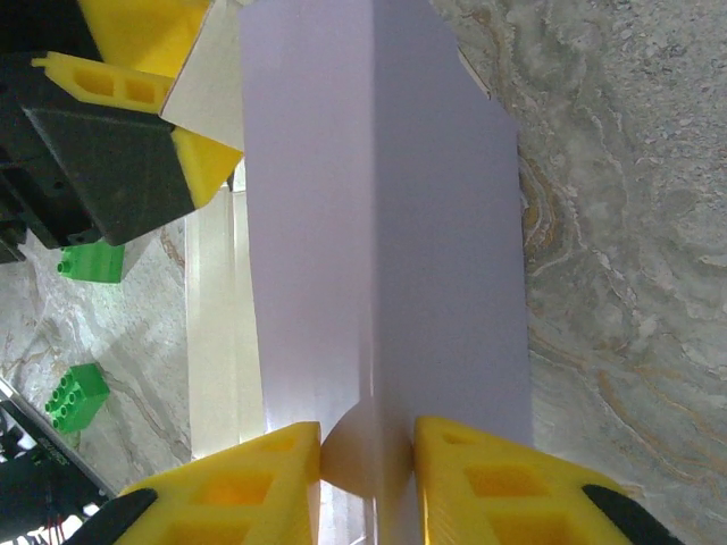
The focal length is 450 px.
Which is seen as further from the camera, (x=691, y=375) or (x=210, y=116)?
(x=691, y=375)

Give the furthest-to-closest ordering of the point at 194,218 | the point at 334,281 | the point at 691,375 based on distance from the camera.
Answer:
the point at 194,218, the point at 691,375, the point at 334,281

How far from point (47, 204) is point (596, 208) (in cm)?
21.2

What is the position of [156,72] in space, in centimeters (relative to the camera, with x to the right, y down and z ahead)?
(-8.5, -8.1, 17.8)

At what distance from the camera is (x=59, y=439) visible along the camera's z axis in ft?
1.28

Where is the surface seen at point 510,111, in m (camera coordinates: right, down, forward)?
(0.069, -0.077, 0.210)

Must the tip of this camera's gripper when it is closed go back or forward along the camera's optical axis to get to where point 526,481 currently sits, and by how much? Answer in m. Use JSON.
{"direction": "back", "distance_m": 0.023}

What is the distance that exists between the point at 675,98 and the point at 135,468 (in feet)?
1.33

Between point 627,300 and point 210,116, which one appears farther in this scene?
point 627,300

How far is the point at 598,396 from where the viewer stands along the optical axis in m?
0.19

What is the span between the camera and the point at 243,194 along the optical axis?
0.947 feet

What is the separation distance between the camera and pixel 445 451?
0.07 metres

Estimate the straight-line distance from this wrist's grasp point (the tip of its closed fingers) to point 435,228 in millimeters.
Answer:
55

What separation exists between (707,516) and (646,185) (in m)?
0.13

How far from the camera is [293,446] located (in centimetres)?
7.9

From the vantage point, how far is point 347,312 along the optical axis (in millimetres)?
92

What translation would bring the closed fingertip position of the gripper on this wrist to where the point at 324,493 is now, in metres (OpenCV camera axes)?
(-0.010, 0.012, 0.002)

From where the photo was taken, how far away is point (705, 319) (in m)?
0.17

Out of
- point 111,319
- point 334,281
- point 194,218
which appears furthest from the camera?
point 111,319

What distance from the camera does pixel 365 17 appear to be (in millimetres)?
90

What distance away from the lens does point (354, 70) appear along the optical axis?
0.09 m

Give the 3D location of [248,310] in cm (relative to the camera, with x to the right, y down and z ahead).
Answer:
(-7.5, 2.4, 28.5)

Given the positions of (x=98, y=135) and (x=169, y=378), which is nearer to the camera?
(x=98, y=135)

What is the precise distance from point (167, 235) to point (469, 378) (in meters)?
0.27

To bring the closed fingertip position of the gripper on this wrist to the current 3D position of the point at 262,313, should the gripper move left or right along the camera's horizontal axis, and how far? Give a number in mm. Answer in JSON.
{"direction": "left", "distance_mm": 25}

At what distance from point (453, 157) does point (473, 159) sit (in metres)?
0.02

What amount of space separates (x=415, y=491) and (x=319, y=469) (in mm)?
24
